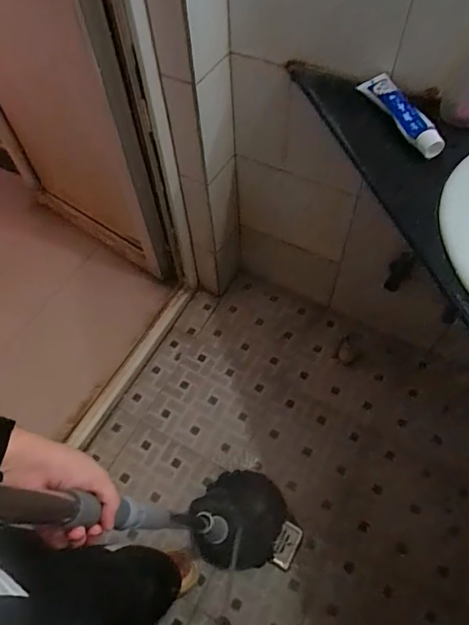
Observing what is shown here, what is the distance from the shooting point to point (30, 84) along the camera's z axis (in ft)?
4.47

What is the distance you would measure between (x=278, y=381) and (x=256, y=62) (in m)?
0.85

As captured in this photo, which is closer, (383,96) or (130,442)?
(383,96)

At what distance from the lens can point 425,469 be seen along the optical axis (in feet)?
3.92

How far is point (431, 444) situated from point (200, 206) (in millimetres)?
938

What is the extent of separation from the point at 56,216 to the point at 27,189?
9.22 inches

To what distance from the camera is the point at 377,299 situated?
1295 mm

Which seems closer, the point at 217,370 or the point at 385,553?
the point at 385,553

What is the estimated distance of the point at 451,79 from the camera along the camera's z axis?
0.72m

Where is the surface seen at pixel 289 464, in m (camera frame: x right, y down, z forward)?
(0.149, 0.412, 1.190)

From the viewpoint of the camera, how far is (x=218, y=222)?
1.33 meters

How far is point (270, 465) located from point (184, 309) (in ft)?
1.84

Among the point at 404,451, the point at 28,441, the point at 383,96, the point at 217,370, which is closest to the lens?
the point at 28,441

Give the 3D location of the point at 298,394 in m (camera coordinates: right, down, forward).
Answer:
(0.192, 0.247, 1.317)

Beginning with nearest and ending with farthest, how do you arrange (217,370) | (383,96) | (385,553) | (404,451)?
(383,96) → (385,553) → (404,451) → (217,370)

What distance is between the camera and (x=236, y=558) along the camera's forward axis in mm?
1092

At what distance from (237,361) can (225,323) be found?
0.455 feet

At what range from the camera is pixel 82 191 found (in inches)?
66.73

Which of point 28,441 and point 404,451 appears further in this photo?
point 404,451

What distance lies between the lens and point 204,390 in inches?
52.13

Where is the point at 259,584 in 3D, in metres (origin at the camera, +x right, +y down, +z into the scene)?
(0.061, 0.662, 1.067)

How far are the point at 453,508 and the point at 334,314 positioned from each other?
61.6 cm

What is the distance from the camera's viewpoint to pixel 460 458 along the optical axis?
1.19 m
